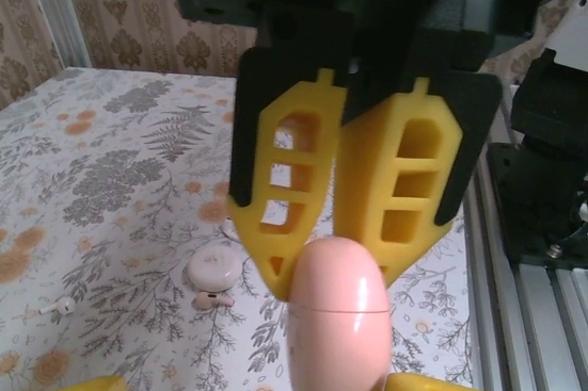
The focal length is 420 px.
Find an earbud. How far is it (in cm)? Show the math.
Pixel: (207, 299)
Opposite edges: (194, 300), (234, 300)
Size in pixels = 234 - 194 = 40 px
True size ≈ 3.5 cm
Distance from the camera = focal length · true size / size in pixels = 420 · 3.5 / 40 = 36.8 cm
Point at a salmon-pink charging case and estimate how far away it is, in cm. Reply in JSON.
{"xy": [339, 318], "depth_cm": 9.0}
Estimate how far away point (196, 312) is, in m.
0.360
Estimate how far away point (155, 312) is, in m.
0.363
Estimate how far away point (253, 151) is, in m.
0.102
